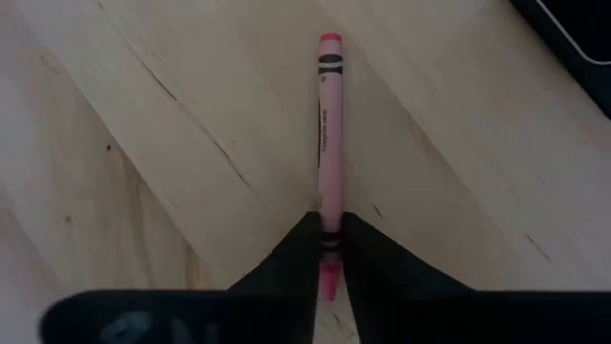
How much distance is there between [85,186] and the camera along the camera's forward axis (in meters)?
0.098

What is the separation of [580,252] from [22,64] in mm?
188

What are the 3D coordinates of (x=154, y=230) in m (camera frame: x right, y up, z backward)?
(-0.048, -0.017, -0.096)

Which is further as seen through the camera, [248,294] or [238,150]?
[238,150]

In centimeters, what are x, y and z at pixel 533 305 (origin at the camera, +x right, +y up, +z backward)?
(2.6, -1.5, -3.5)

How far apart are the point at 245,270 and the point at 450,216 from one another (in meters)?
0.066

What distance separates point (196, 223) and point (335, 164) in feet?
0.153

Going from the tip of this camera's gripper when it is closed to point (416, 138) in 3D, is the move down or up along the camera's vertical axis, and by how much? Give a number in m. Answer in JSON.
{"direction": "up", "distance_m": 0.031}

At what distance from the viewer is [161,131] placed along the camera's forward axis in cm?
9.8

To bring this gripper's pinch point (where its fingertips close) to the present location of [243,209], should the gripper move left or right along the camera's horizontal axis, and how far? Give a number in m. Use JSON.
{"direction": "left", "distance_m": 0.030}

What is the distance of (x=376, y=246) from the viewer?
79 mm

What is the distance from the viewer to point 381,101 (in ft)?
0.319

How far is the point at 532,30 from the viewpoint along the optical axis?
9.7 centimetres

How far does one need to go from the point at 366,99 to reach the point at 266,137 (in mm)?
33

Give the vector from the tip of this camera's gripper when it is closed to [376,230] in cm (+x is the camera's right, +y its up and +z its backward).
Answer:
(1.0, 0.3, 2.1)

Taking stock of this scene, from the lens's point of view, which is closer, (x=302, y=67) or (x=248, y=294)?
(x=248, y=294)

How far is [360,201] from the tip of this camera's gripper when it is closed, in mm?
19

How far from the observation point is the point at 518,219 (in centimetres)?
9.6

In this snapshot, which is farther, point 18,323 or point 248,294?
point 18,323

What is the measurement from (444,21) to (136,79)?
10.0cm

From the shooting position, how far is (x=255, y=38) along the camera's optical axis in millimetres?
99

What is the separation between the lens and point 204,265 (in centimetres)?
9.5

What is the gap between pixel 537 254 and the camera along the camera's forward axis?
96 millimetres

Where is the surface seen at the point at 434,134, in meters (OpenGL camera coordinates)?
(0.040, 0.013, -0.097)

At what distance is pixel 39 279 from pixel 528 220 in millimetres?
157
